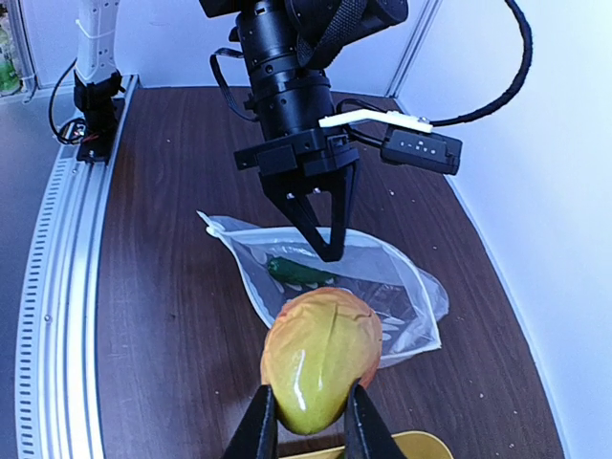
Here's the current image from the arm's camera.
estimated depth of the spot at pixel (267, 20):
192 mm
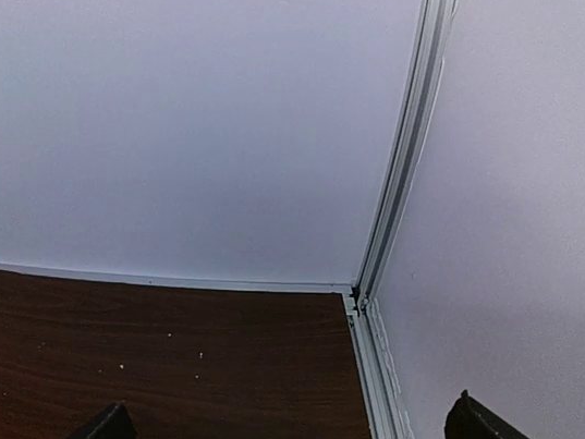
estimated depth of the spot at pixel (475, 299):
327 mm
